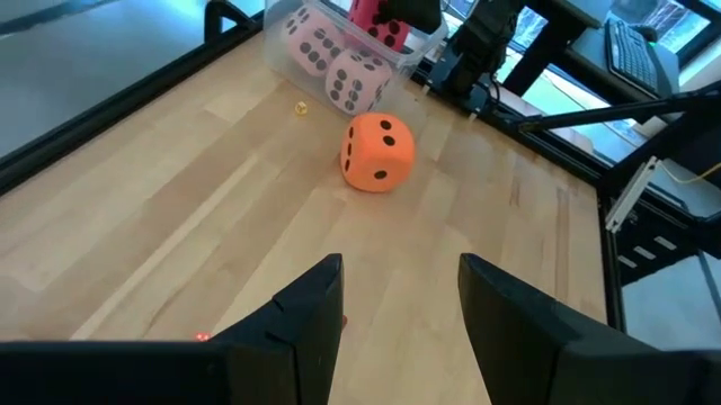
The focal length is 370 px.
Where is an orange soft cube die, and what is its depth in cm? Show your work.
Position in the image: (379, 146)
Edges: (377, 113), (377, 191)
Span in the image = 191 − 113 = 78 px
Actual span ≈ 10.4 cm
Distance = focal length × actual span / span in the image = 370 × 10.4 / 78 = 49.3 cm
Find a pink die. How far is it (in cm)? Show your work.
Position in the image: (358, 72)
Edges: (341, 108), (370, 53)
Span in the image = √((370 − 341)² + (108 − 53)²) = 62 px
Actual span ≈ 9.7 cm
Distance = focal length × actual span / span in the image = 370 × 9.7 / 62 = 57.9 cm
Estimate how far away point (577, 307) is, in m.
0.53
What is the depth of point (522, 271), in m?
0.53
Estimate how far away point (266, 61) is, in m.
0.59
